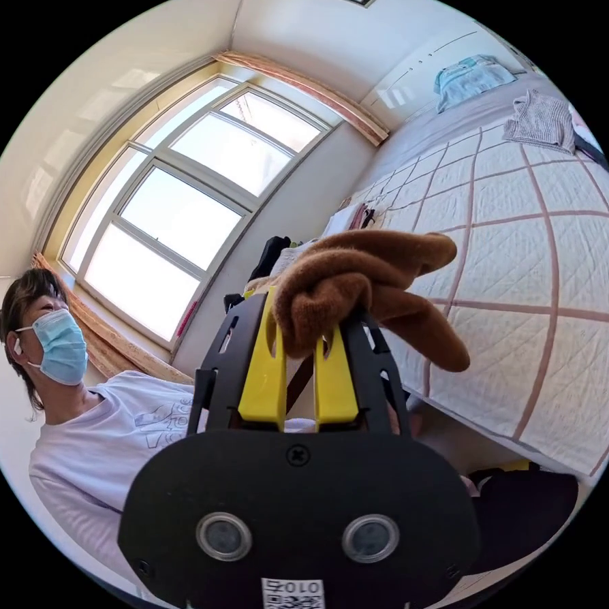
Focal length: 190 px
(1) What's the camera depth reading for the point at [447, 376] (metres)?
Solution: Estimated at 0.222 metres.
(2) What's the camera depth reading for the point at [370, 214] (metres)?
Solution: Estimated at 0.713 metres.
(3) What's the camera depth reading for the point at [193, 230] (metres)?
Solution: Estimated at 1.329 metres.
(4) What's the camera depth reading for the point at [306, 195] (metres)?
Solution: Estimated at 1.364 metres.
(5) What's the camera depth reading for the point at [259, 208] (metres)?
Solution: Estimated at 1.297 metres.
